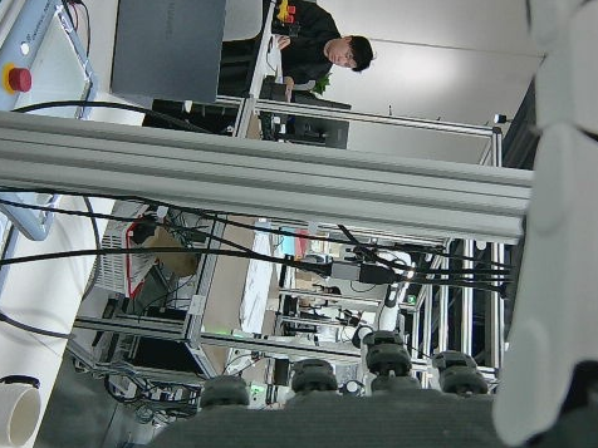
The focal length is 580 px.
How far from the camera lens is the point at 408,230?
491 mm

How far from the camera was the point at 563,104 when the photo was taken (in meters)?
0.091

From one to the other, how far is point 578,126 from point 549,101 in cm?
1.0

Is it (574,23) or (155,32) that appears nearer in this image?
(574,23)

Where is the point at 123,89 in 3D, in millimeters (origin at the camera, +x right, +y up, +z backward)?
(-359, 276, -1230)

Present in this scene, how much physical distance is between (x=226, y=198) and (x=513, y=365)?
0.418m

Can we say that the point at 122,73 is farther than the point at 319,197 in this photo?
Yes

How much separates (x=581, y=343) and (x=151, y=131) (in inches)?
18.85

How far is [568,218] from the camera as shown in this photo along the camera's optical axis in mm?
83

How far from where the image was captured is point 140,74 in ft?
4.008

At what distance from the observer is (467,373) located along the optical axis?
201 millimetres

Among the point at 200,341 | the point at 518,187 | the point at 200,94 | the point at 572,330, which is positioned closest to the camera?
the point at 572,330

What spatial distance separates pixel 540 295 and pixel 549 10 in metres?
0.052

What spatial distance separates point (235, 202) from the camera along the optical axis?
1.631 feet

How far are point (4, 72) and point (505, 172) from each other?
589 mm

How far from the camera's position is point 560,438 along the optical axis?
0.247 feet

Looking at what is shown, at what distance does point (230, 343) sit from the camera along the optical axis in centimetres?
226.5

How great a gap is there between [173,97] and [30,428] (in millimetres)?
664

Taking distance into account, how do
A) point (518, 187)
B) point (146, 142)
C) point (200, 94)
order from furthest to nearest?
point (200, 94) > point (146, 142) > point (518, 187)

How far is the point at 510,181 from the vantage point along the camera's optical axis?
48.1 cm

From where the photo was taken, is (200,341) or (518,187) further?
(200,341)

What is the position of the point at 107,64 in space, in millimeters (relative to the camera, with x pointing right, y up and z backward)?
(-386, 323, -1213)

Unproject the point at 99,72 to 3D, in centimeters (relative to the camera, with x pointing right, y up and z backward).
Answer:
(-39.0, 29.8, -117.8)
